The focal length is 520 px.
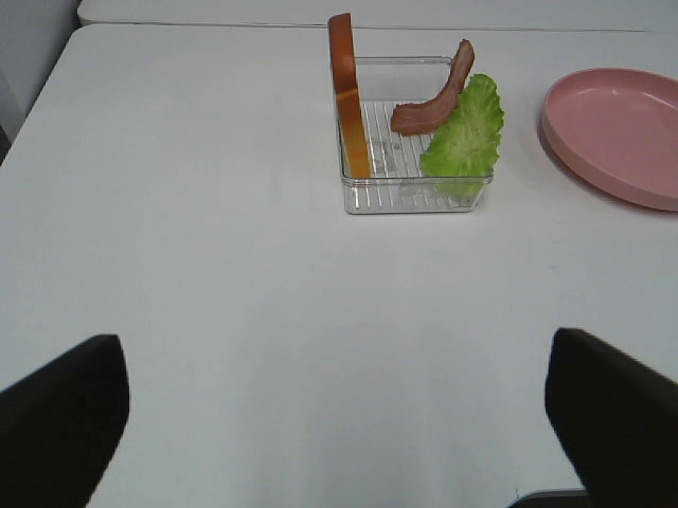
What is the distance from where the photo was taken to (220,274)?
1.412 ft

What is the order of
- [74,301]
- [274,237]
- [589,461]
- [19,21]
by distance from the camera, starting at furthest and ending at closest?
[19,21] → [274,237] → [74,301] → [589,461]

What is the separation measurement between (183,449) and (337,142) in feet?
1.051

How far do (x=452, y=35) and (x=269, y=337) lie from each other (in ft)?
1.630

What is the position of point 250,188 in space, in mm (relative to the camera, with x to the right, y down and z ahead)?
(-82, -40, 497)

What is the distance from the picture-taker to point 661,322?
1.377ft

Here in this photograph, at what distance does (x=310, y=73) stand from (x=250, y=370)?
38.2 centimetres

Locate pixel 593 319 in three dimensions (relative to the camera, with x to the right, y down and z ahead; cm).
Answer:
(20.4, 7.0, 41.9)

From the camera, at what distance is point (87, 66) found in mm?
612

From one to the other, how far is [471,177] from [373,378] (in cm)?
19.1

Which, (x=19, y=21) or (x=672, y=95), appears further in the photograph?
(x=672, y=95)

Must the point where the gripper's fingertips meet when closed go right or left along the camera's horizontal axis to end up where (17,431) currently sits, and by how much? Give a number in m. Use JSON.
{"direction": "left", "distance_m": 0.049}

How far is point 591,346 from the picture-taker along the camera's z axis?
4.19 inches

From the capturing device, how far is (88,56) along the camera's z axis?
62.4 centimetres

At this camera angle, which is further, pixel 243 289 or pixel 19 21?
pixel 19 21

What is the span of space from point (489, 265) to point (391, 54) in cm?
33.4

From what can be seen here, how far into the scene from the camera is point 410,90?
0.593 m

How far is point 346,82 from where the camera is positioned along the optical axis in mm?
435

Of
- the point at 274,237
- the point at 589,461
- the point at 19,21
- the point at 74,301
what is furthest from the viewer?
the point at 19,21

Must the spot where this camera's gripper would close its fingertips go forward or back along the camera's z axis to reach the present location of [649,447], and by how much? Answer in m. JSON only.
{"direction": "back", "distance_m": 0.034}

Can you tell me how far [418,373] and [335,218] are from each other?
16.2 centimetres

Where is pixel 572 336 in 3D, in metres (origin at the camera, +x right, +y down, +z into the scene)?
(0.050, 0.022, 0.112)

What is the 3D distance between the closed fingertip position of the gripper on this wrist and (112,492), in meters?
0.274

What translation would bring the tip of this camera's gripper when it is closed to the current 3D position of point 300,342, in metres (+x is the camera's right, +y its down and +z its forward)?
(-0.028, 0.052, 0.273)

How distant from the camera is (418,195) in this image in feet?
1.518

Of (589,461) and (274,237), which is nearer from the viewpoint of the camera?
(589,461)

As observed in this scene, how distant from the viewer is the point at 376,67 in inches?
22.44
